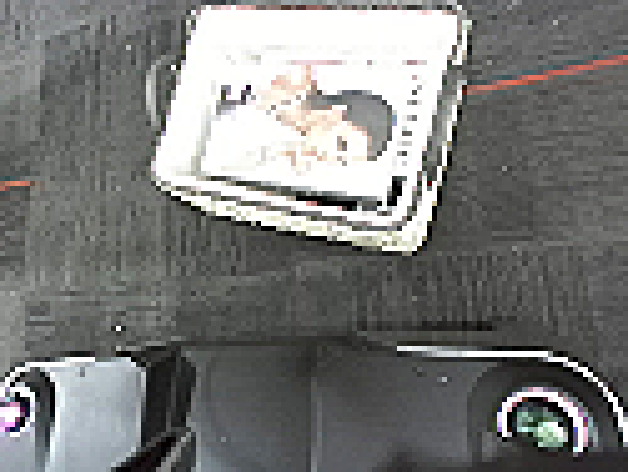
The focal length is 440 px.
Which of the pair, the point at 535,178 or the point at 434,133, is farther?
the point at 535,178

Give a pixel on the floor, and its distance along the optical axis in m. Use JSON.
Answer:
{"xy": [610, 228], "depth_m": 0.605}

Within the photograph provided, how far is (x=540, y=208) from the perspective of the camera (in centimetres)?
63.3

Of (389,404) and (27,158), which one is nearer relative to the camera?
(389,404)

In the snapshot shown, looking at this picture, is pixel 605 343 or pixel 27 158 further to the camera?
pixel 27 158

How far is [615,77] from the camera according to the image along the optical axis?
639 millimetres

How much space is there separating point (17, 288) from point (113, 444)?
62.2cm

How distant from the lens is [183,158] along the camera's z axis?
0.655m

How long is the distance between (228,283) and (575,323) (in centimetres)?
50.0

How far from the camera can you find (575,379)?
0.347 m

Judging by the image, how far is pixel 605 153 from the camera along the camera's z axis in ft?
2.048

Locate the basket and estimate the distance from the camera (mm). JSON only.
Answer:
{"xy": [314, 112], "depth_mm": 599}

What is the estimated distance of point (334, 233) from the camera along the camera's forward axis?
2.082ft

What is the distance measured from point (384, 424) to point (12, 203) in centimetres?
96.3

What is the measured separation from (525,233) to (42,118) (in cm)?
101.2

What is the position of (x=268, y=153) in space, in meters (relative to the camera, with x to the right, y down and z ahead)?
(-0.064, -0.116, 0.610)

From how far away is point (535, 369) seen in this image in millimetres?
355

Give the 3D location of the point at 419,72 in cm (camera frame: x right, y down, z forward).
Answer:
(13.0, -20.4, 56.7)

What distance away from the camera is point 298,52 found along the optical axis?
677 mm
